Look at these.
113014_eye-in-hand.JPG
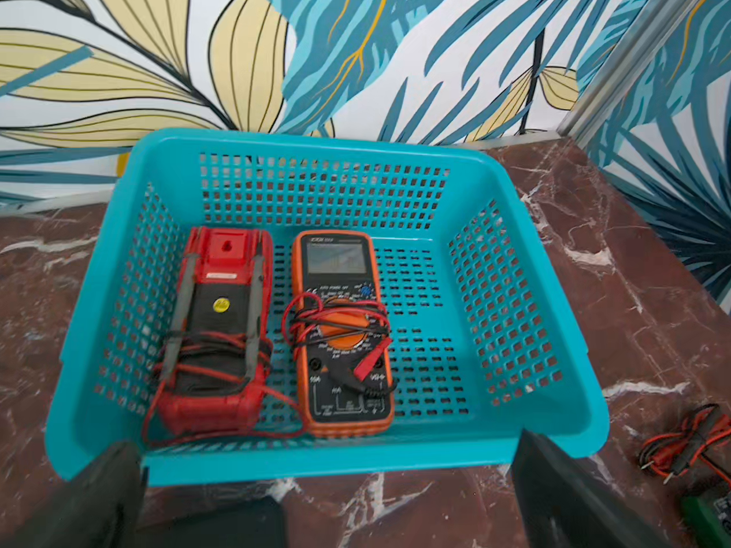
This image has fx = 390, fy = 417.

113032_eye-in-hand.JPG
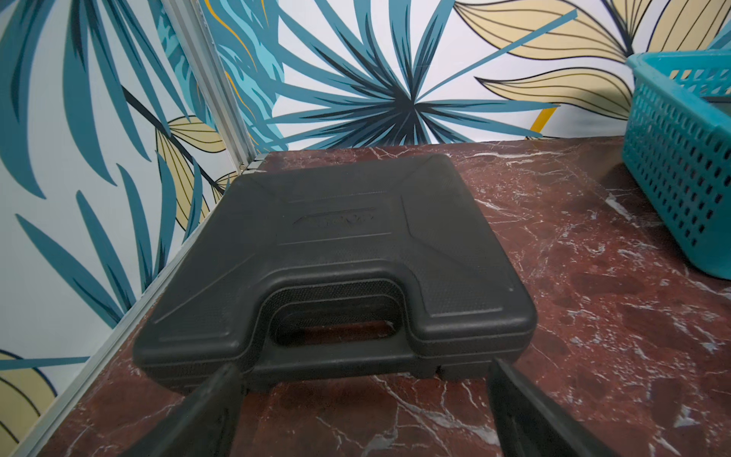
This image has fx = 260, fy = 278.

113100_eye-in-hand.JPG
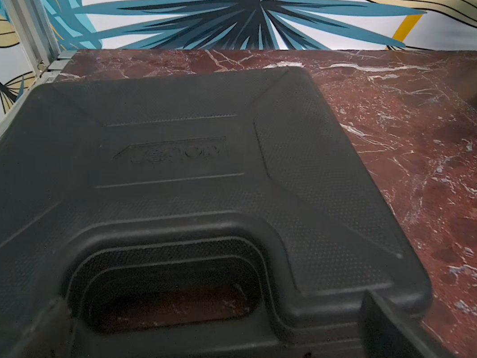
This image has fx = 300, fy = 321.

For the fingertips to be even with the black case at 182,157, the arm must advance 9.3 cm.
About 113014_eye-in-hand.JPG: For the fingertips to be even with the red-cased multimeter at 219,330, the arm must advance 17.6 cm.
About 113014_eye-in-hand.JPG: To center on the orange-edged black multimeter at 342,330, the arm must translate right.
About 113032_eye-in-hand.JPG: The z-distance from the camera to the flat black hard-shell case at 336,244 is 18.1 cm.
